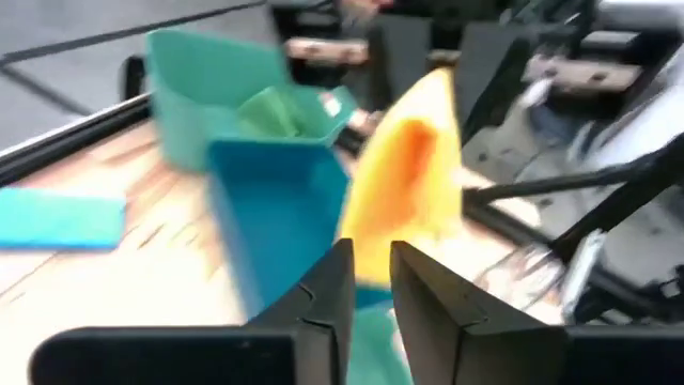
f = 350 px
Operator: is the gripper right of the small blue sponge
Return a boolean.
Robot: true
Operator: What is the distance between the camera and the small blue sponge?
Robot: 0.331 meters
